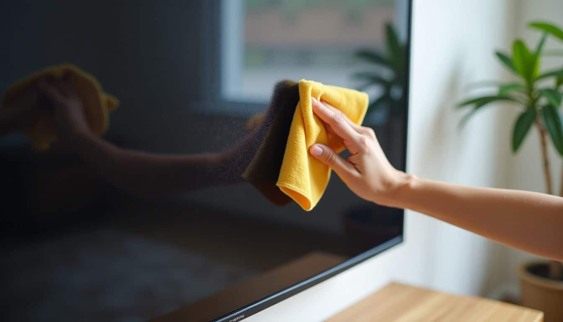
Does the green leaf at pixel column 485, row 100 lie beyond 1 meter of the camera? Return JSON. -> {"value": true}
The yellow microfiber cloth at pixel column 312, row 132 vs the plant stem at pixel column 545, row 157, which is nearer the lens? Return JSON. -> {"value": "yellow microfiber cloth"}
Find the depth of the point at column 539, row 2. Use m. Return JSON. -> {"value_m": 2.14}
